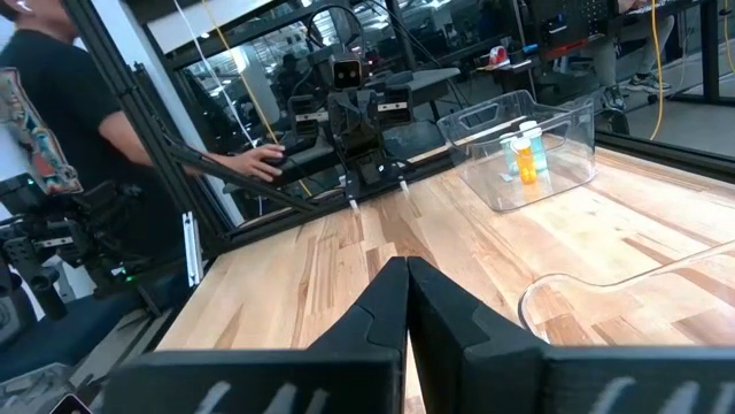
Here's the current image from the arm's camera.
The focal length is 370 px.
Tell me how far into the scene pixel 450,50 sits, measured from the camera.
358 cm
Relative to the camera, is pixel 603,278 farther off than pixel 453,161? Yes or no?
No
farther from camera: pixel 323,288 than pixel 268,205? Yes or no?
No
